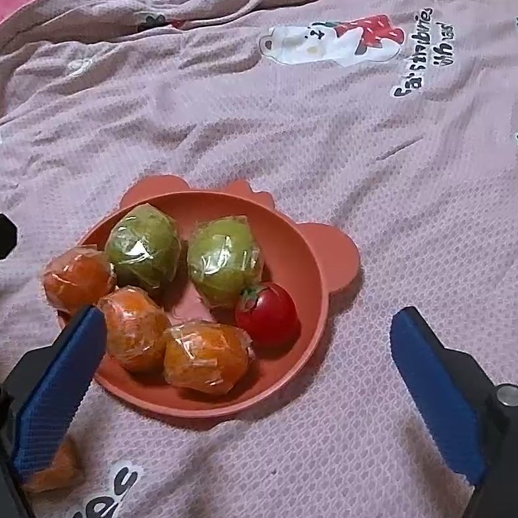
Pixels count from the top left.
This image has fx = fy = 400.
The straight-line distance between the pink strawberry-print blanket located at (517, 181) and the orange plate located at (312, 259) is 15.9 centimeters.
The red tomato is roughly 2.9 centimeters across.
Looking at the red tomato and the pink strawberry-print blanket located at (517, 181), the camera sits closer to the red tomato.
